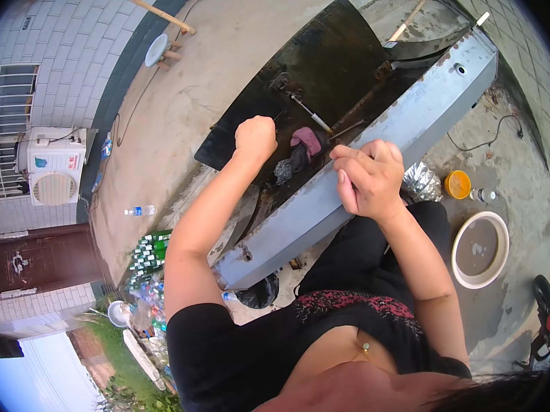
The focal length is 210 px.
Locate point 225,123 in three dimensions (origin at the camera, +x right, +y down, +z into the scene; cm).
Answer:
(-12.7, -21.5, 51.0)

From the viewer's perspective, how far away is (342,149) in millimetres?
245

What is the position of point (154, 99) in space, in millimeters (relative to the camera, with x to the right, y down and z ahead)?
(-887, -808, 1252)

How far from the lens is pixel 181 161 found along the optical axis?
42.78 inches

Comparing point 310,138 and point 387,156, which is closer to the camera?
point 387,156

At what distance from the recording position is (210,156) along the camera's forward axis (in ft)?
1.813

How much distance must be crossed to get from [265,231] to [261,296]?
2.668ft

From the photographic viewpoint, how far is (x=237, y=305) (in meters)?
1.450

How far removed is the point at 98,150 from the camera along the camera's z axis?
1.850 meters

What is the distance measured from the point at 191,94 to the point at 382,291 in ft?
4.167

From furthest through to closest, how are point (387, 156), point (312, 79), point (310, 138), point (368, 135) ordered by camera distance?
point (310, 138) > point (312, 79) > point (368, 135) > point (387, 156)

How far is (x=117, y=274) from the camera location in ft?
6.556

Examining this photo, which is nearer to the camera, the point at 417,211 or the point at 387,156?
the point at 387,156

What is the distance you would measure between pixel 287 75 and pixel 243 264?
44.5 cm

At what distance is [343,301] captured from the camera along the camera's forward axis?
0.272 m

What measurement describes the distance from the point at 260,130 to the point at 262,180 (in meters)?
0.372

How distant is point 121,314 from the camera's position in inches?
83.53

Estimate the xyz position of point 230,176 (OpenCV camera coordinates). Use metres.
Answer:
(-0.069, -0.046, 0.329)

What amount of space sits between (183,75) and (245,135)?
1.155 meters

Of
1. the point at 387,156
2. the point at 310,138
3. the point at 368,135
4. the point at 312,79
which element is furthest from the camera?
the point at 310,138

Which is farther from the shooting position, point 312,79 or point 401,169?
point 312,79

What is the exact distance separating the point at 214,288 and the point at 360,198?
22.8cm

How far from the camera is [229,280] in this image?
399 millimetres
